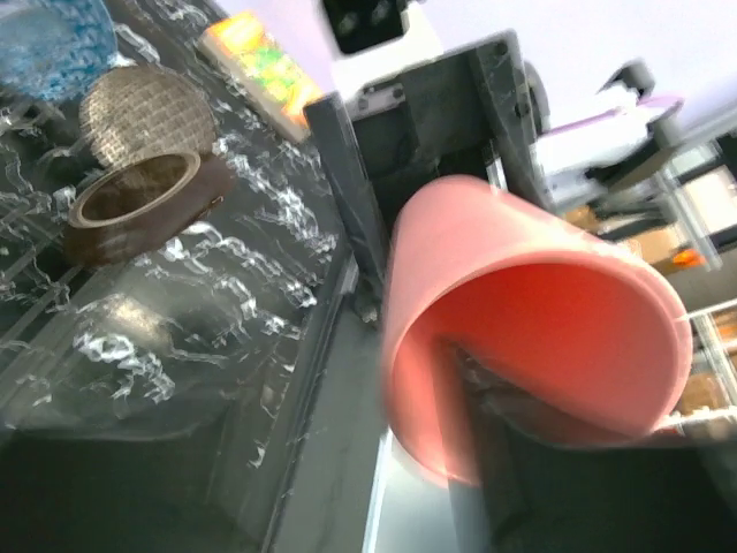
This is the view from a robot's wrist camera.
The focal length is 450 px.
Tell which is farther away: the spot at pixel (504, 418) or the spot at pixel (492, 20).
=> The spot at pixel (492, 20).
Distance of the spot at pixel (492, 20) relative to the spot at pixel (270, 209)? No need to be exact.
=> Approx. 45 cm.
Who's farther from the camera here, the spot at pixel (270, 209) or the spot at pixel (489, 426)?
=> The spot at pixel (270, 209).
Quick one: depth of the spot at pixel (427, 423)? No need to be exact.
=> Approx. 13 cm.
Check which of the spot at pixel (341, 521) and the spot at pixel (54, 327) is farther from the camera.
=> The spot at pixel (341, 521).
